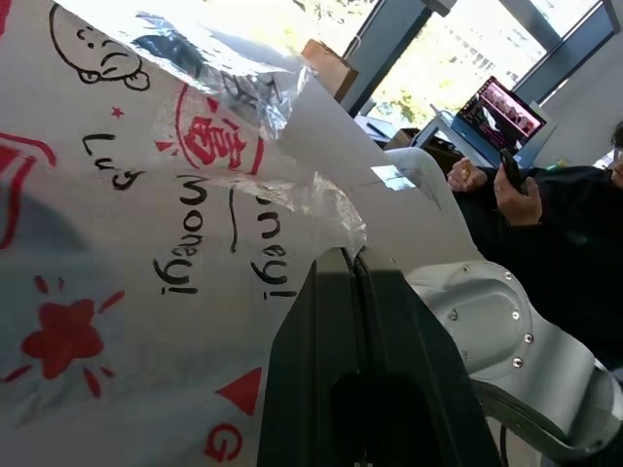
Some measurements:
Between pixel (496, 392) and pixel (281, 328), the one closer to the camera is pixel (281, 328).
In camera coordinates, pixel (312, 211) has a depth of 0.118 m.
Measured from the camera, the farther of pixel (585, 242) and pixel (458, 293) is pixel (585, 242).
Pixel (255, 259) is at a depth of 0.112 m.
